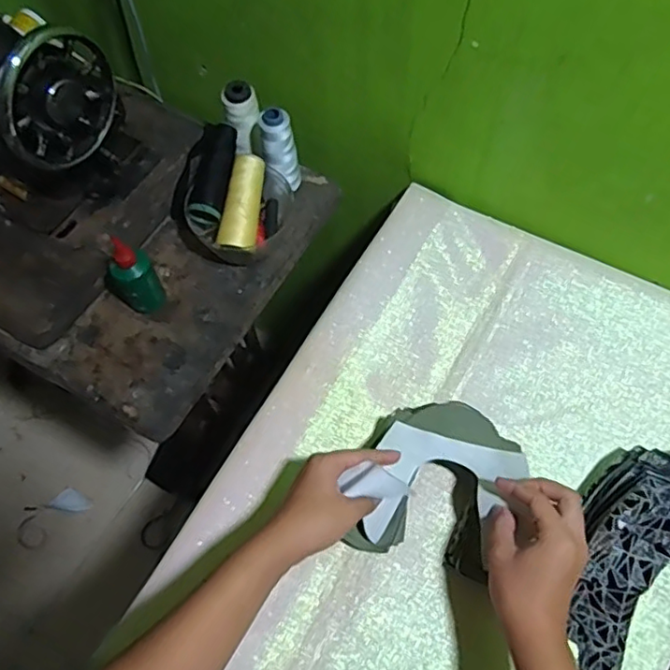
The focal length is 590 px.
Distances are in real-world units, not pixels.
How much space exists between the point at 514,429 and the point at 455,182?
0.984 ft

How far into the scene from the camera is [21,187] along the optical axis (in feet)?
2.349

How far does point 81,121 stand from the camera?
628 millimetres

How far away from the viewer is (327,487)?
0.475 metres

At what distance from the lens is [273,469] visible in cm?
57.6

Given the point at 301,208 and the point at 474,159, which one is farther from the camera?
the point at 301,208

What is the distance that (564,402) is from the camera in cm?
61.2

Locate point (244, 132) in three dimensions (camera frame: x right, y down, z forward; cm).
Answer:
(-10.6, -23.8, 69.5)

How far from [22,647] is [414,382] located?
3.577ft

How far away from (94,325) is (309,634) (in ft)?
1.315

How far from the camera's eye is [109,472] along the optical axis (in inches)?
53.19

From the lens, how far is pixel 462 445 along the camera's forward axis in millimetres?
543

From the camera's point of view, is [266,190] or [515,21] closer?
[515,21]

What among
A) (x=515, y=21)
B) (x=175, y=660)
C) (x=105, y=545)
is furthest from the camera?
(x=105, y=545)

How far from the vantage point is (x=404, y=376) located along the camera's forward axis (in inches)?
24.71

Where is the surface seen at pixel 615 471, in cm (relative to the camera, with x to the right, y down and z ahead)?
(25.5, 12.4, 53.8)

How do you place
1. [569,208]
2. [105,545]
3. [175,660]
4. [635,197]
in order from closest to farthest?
[175,660] → [635,197] → [569,208] → [105,545]

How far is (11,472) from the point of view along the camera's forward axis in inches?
53.14

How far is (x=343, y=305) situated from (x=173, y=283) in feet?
0.676

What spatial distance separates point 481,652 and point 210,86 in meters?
0.736

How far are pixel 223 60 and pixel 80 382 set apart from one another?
0.434 meters

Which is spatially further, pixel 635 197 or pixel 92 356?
pixel 92 356

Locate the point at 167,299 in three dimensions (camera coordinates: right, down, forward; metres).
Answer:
(-0.194, -0.041, 0.686)
